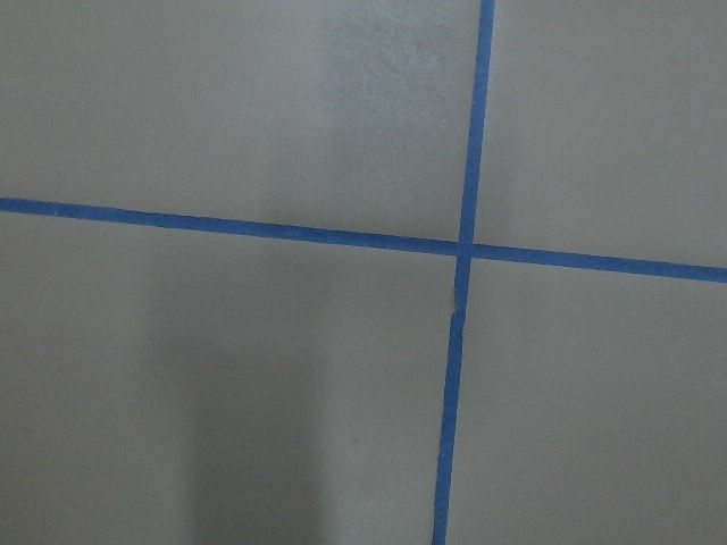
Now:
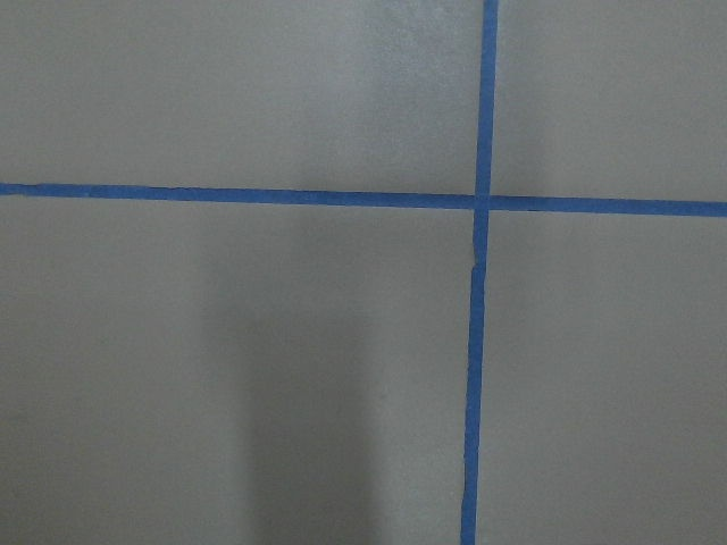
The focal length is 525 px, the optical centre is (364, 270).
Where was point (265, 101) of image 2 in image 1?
[253, 132]
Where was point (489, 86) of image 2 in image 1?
[477, 137]
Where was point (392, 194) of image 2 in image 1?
[376, 236]
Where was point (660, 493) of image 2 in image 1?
out of view
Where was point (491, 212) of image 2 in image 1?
[473, 260]
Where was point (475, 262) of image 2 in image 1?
[455, 309]
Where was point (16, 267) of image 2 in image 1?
out of view
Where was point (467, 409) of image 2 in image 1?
[439, 456]
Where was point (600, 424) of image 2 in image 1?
[568, 475]
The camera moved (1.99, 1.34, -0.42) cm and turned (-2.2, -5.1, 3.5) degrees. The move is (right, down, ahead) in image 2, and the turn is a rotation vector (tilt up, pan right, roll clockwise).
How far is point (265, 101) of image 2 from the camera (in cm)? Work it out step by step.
In image 1: (253, 132)
Lens distortion: small
Corrected for the turn = (253, 132) rotated by (2.2, 5.1, -3.5) degrees = (291, 118)
Disparity in x = 291 - 265 = 26 px
Pixels from centre = 291 - 364 = -73 px
Depth = (focal length * move right - pixels from centre * move ahead) / disparity = (525 * 1.99 - (-73) * (-0.42)) / 26 = (1044.75 - 30.66) / 26 = 1014.09 / 26 = 39.0 cm
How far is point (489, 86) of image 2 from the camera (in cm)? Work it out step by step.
In image 1: (477, 137)
Lens distortion: small
Corrected for the turn = (477, 137) rotated by (2.2, 5.1, -3.5) degrees = (519, 104)
Disparity in x = 519 - 489 = 30 px
Pixels from centre = 519 - 364 = 155 px
Depth = (focal length * move right - pixels from centre * move ahead) / disparity = (525 * 1.99 - 155 * (-0.42)) / 30 = (1044.75 - (-65.1)) / 30 = 1109.85 / 30 = 37.0 cm
